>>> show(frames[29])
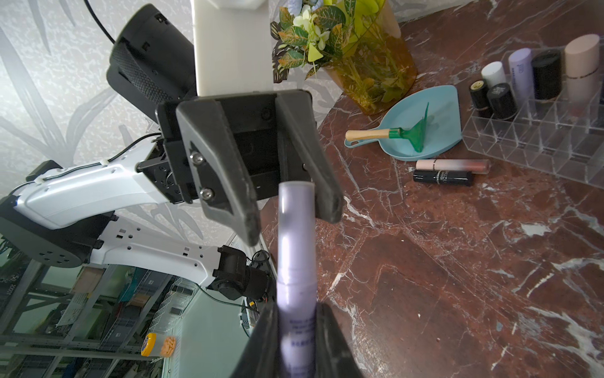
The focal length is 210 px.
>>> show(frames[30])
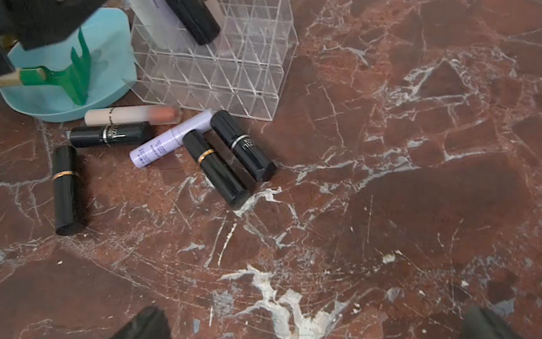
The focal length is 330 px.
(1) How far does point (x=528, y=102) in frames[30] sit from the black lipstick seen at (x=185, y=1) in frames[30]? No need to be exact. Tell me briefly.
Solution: About 0.28 m.
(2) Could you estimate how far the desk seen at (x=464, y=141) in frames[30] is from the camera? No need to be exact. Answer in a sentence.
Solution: I'd estimate 0.26 m.
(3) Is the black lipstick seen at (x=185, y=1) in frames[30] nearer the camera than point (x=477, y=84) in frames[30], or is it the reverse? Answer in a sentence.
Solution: The black lipstick seen at (x=185, y=1) in frames[30] sits closer.
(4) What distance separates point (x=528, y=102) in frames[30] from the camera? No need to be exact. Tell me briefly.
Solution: 0.25 m from the camera.
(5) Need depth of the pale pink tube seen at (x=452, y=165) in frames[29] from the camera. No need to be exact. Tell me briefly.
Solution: 0.32 m from the camera.
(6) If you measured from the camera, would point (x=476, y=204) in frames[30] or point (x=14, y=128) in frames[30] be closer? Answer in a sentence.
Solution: The nearer one is point (x=476, y=204) in frames[30].
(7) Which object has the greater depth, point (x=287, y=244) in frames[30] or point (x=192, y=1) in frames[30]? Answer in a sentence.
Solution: Point (x=287, y=244) in frames[30] is the farther one.
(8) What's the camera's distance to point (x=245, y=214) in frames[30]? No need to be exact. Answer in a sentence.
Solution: It's roughly 0.28 m from the lens.
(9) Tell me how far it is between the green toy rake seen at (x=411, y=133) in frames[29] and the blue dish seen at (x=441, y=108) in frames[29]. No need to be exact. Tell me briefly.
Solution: approx 0.06 m
